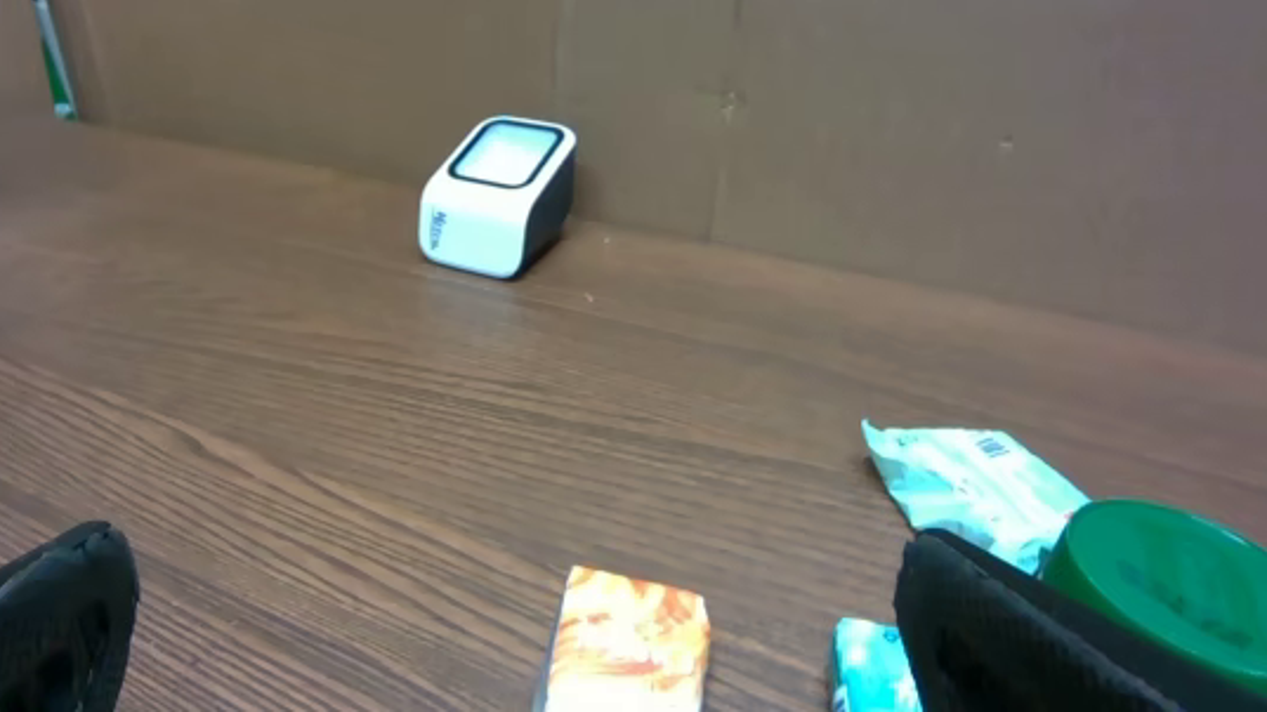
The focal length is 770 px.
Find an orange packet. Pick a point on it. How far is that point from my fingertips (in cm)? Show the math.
Where the fingertips would meet: pixel (531, 565), depth ≈ 9.5 cm
Orange packet: pixel (631, 625), depth ≈ 26.9 cm
Forward = object depth - fingertip depth = 26.9 - 9.5 = 17.4 cm
Right of the fingertips ≈ 3.5 cm
Down from the fingertips ≈ 8.5 cm
Straight-line distance = √(forward² + right² + down²) = √(17.4² + 3.5² + 8.5²) = 19.7 cm
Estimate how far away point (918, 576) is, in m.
0.090
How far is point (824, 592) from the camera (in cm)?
31.7
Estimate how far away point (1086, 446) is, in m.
0.407
